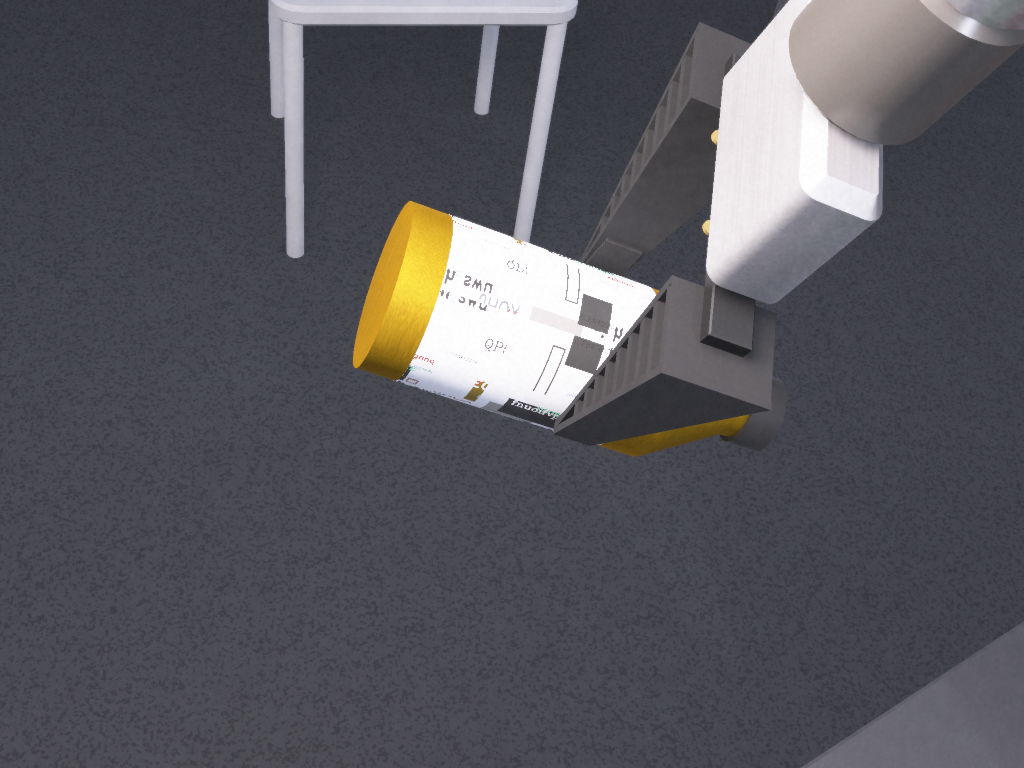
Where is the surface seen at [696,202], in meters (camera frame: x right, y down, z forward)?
(0.064, -0.063, 0.430)

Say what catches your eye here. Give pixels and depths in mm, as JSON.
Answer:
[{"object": "bottle", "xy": [510, 327], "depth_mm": 425}]

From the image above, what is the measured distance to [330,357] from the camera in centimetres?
186.8

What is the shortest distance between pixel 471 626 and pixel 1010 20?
137.8 centimetres

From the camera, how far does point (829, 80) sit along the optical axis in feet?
0.984

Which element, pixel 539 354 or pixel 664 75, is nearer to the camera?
pixel 539 354

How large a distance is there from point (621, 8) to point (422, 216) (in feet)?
7.767

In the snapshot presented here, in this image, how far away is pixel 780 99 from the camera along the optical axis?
1.086 ft

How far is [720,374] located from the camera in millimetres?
344

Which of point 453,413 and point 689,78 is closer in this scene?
point 689,78

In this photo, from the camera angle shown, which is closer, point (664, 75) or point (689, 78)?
point (689, 78)

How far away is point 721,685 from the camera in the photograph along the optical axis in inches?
61.79

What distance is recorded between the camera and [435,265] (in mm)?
419

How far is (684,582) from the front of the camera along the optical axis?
1669 mm

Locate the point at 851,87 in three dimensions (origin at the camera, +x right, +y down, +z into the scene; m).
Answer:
(0.082, -0.072, 0.297)

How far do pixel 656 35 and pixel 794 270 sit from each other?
238.7 cm

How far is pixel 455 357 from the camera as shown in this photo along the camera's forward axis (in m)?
0.426

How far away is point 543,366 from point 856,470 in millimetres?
1507
